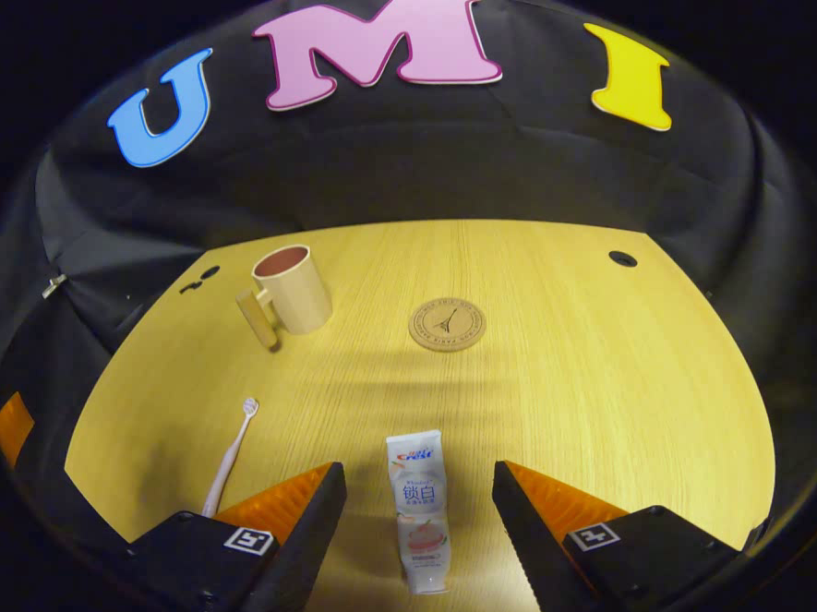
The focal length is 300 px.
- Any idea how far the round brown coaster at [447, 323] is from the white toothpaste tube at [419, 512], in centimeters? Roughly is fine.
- 24 cm
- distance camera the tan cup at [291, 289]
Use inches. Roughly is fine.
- 13 in
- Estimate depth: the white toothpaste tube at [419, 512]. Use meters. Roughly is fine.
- 0.20 m
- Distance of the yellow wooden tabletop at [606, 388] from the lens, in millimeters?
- 263 mm
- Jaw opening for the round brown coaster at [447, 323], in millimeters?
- 93 mm
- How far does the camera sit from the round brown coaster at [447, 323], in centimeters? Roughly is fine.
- 36 cm
